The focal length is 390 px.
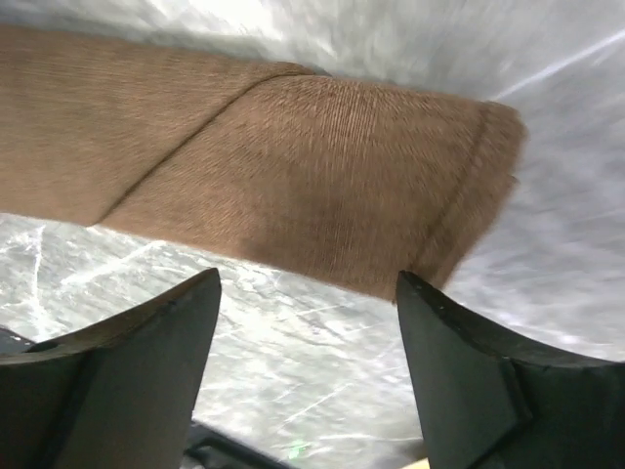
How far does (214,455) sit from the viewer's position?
0.37 meters

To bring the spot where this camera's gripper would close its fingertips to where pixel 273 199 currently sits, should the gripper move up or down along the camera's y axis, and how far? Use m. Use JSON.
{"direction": "up", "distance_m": 0.031}

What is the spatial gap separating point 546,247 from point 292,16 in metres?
0.13

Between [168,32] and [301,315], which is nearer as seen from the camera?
[168,32]

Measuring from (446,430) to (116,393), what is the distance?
7.3cm

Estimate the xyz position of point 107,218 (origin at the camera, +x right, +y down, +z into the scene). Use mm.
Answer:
(-94, -6, 169)

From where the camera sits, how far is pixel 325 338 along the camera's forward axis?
0.23m

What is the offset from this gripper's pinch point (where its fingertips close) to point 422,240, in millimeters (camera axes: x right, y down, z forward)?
(46, -15, 5)

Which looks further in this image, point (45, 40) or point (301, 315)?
point (301, 315)

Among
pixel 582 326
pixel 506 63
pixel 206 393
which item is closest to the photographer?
pixel 506 63

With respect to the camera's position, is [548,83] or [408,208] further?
[408,208]

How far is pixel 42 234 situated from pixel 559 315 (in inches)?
10.85

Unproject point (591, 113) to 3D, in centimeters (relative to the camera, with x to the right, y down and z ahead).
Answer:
(8.8, -3.9, 12.4)

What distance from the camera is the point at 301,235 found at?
0.530 ft

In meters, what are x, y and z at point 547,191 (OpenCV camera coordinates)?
(0.085, -0.015, 0.143)

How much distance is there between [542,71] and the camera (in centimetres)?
11.8

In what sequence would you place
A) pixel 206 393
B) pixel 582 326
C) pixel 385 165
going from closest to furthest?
pixel 385 165 < pixel 582 326 < pixel 206 393

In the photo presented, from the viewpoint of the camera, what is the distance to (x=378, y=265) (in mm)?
165

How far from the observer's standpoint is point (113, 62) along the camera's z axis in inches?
5.05

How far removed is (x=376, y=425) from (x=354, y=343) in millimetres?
101

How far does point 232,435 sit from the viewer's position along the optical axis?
0.35 metres

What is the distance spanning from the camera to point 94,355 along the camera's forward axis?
7.0 cm

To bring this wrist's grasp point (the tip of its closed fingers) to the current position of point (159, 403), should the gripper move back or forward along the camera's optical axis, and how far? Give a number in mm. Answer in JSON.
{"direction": "back", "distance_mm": 54}

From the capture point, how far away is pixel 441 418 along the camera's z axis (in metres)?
0.09

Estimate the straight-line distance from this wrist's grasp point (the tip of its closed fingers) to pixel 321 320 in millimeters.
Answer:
75

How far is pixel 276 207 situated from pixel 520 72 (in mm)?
96

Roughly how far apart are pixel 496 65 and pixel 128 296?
0.23 metres
